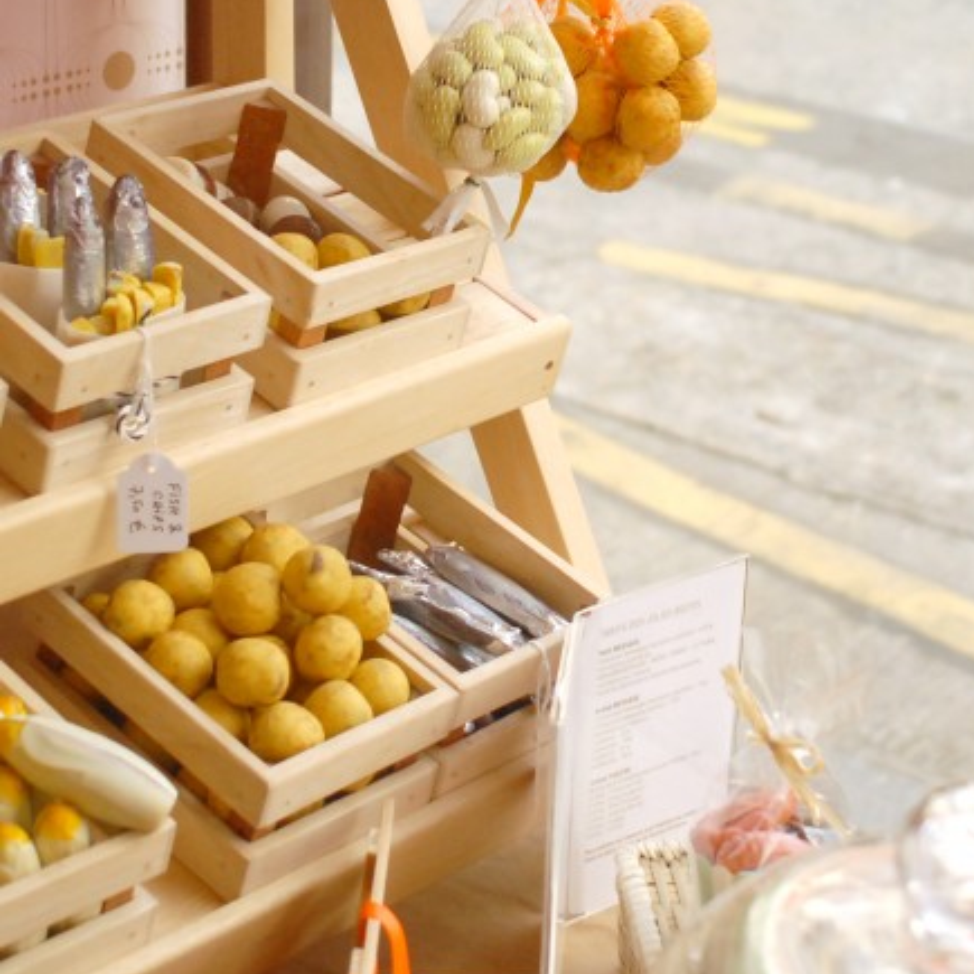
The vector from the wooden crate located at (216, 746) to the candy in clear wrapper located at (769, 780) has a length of 0.24 meters.
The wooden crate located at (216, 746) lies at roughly 1.37 meters from the camera.
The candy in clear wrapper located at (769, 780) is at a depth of 1.45 meters.
